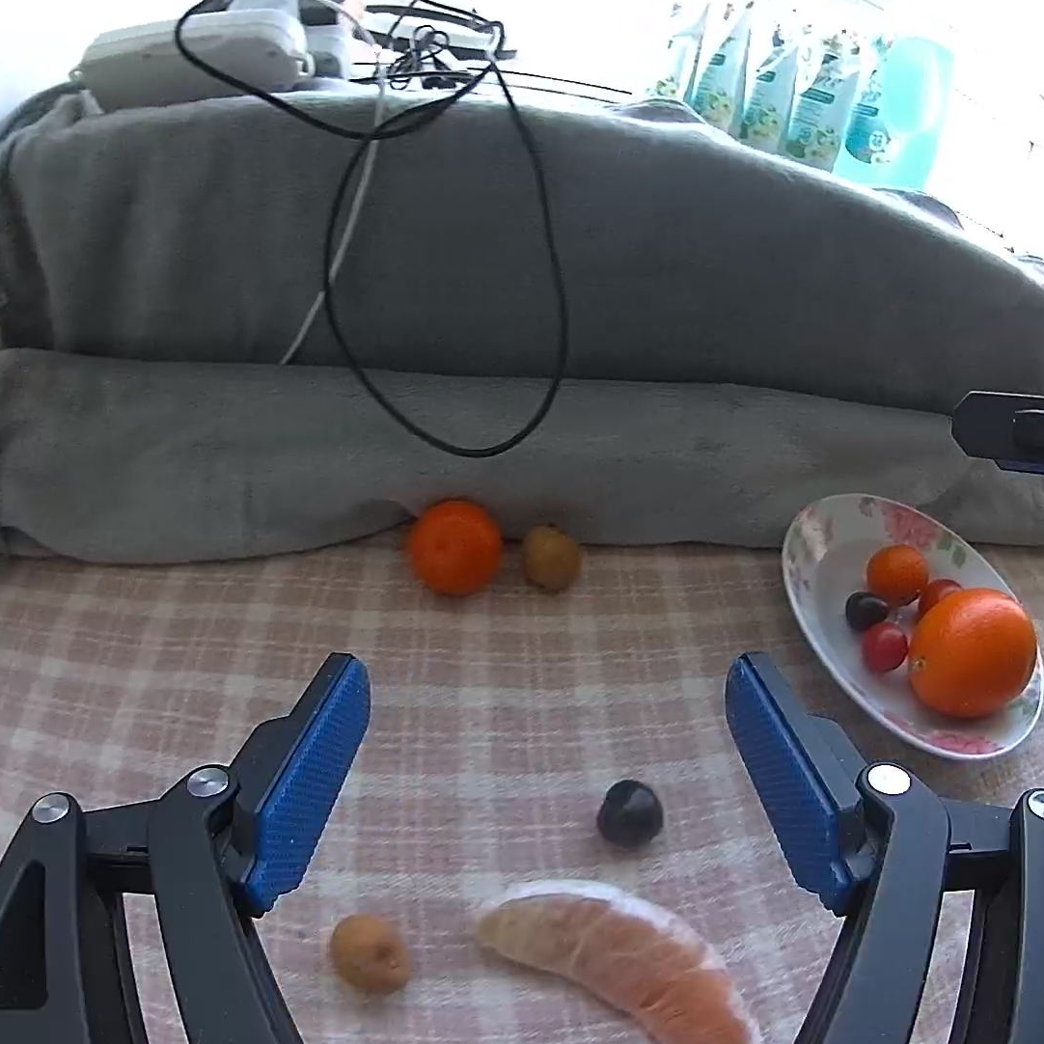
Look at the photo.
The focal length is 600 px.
### Shifting the cherry at x=865, y=609 which way, right or left in the camera view, would widen the horizontal gap between it and the kiwi at x=551, y=556?
A. right
B. left
A.

### To swap the mandarin at x=896, y=573 and the citrus segment at x=628, y=964, which way should someone at the camera slide the citrus segment at x=628, y=964, left or right?
A. right
B. left
A.

### In a horizontally flipped copy of this photo, which side of the small fruit at x=368, y=951 would the mandarin at x=896, y=573 be on: left or right?
A. right
B. left
B.

### Would the small fruit at x=368, y=951 need a longer hook than the orange at x=971, y=652 to pull it in to the camera?
A. yes
B. no
B.

